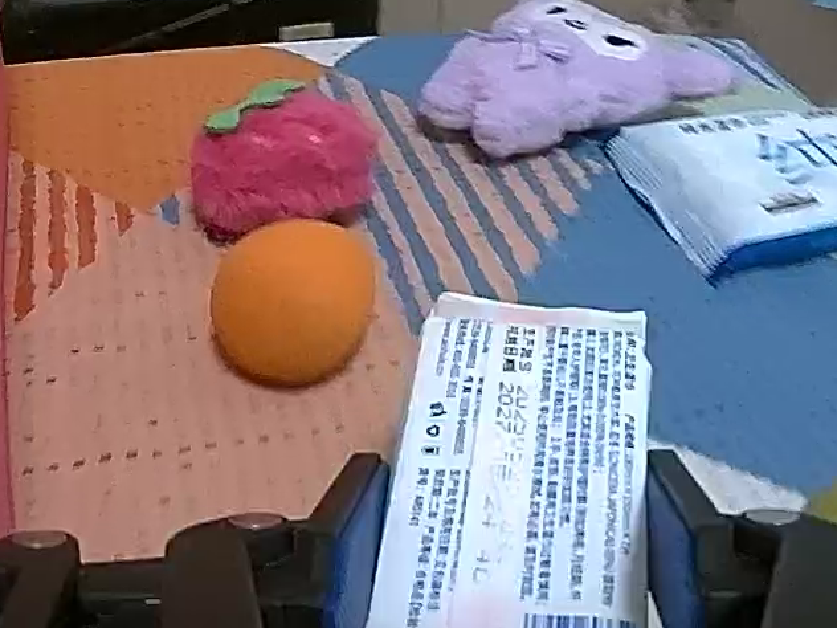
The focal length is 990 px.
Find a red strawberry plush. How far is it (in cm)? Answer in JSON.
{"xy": [280, 158], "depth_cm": 28.2}
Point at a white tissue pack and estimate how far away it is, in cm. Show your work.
Position in the image: (514, 514)
Endpoints: (385, 517), (645, 528)
Size in pixels = √((645 − 385)² + (528 − 517)²) = 260 px
Actual size ≈ 3.7 cm
Distance = focal length × actual size ÷ size in pixels = 990 × 3.7 ÷ 260 = 14.1 cm
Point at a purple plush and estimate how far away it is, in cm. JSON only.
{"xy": [558, 74], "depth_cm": 35.3}
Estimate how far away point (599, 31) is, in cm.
37.2
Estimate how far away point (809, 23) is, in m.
1.06
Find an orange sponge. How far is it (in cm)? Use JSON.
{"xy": [292, 301], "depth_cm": 24.1}
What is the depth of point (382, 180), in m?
0.34
